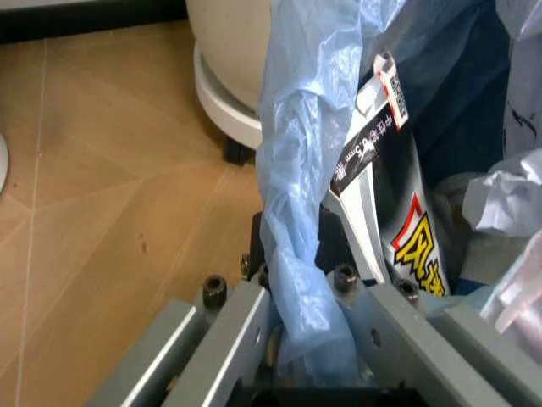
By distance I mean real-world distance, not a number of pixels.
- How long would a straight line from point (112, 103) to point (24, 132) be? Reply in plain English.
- About 18.5 centimeters apart.
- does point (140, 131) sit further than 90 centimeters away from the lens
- No.
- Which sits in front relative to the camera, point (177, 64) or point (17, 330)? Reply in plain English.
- That's point (17, 330).
